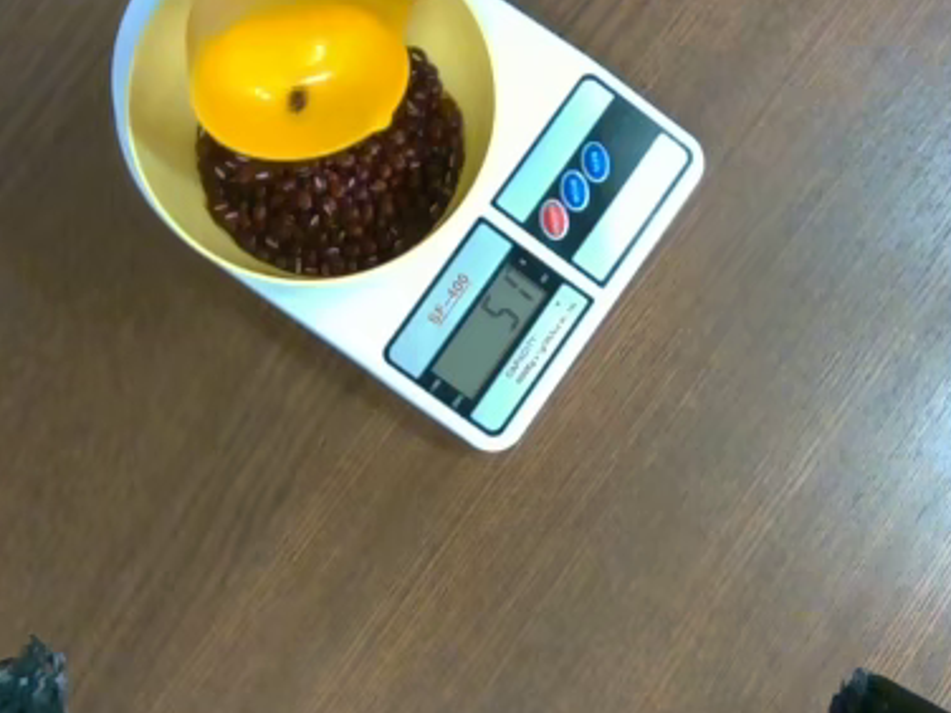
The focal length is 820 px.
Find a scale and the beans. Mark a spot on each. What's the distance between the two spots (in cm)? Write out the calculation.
Scale: at (532, 254), depth: about 32.1 cm
Beans: at (352, 193), depth: about 29.8 cm
Offset across the image: about 6.9 cm
Depth offset = 32.1 - 29.8 = 2.3 cm
Straight-line distance = sqrt(offset across the image^2 + depth offset^2) = sqrt(6.9^2 + 2.3^2) = 7.3 cm
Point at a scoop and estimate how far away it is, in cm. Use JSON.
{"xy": [302, 77], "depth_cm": 22.6}
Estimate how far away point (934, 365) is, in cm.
33.9
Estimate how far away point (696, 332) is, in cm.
33.9
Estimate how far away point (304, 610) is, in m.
0.33
